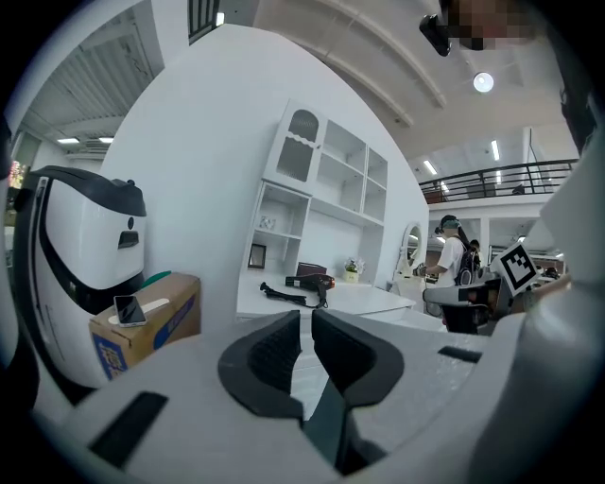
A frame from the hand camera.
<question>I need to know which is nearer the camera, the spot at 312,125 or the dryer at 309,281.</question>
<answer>The dryer at 309,281.</answer>
